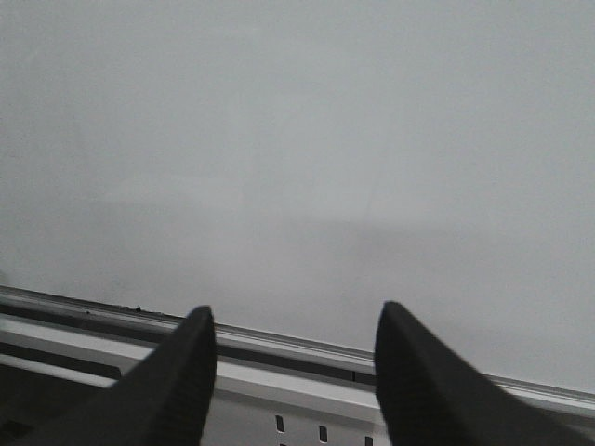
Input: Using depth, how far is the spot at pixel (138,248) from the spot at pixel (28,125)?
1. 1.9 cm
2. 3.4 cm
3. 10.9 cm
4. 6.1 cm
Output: 3.
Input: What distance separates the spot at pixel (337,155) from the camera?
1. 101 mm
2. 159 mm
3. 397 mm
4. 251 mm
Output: 4.
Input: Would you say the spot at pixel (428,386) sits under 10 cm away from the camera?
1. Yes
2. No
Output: 1.
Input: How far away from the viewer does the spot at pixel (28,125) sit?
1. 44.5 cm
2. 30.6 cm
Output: 2.
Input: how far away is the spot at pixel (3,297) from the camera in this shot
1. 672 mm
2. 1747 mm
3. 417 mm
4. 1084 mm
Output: 3.
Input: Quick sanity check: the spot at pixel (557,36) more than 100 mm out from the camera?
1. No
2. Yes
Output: 2.
